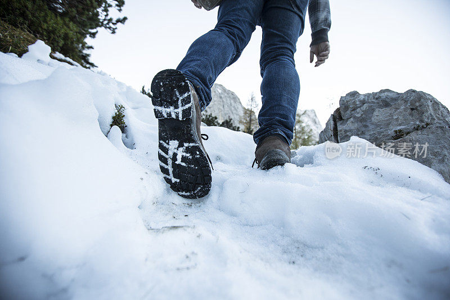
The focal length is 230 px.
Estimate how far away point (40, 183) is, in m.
0.45
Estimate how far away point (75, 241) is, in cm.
44.7
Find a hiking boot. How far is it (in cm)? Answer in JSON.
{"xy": [180, 135], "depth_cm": 51.8}
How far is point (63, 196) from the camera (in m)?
0.46
